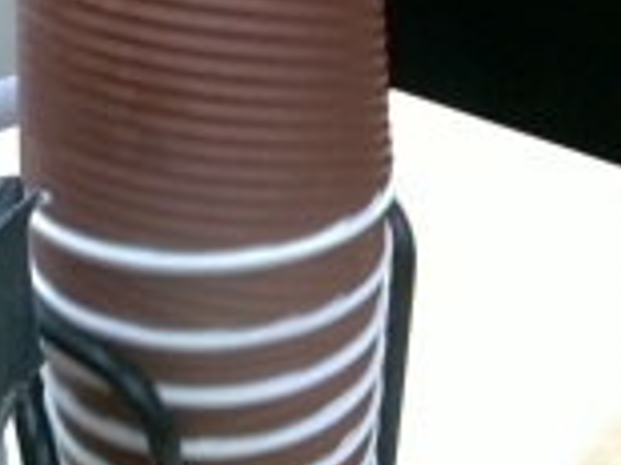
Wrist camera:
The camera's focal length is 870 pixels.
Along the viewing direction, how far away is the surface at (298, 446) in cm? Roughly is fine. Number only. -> 20
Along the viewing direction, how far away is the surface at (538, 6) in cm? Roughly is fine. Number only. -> 109
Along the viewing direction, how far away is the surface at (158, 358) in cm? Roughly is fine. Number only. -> 18
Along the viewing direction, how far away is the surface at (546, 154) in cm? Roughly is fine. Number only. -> 55
